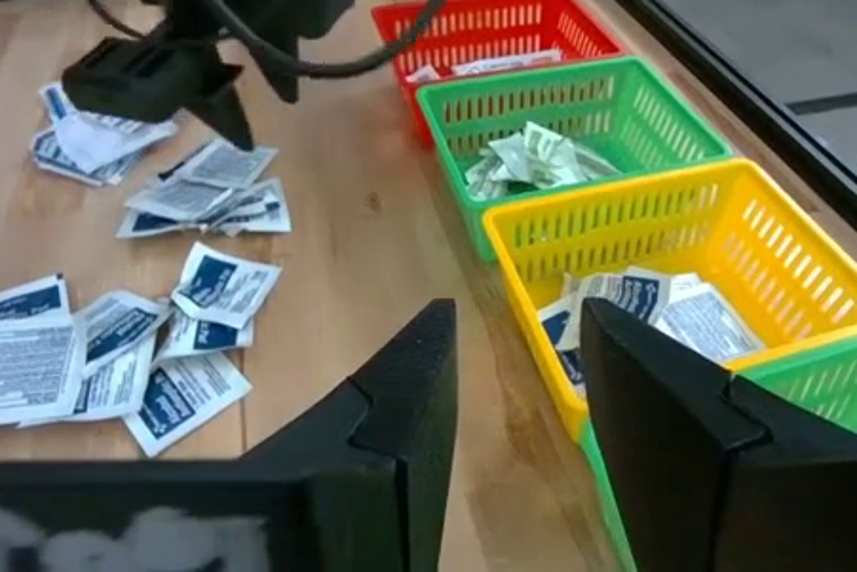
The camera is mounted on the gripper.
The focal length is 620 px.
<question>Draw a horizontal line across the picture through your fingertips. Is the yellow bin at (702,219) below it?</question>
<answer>No.</answer>
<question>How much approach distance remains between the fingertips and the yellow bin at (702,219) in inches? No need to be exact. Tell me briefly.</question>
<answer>That'd be 9 inches.</answer>
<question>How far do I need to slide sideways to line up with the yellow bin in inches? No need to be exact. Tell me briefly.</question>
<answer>Probably 5 inches right.</answer>
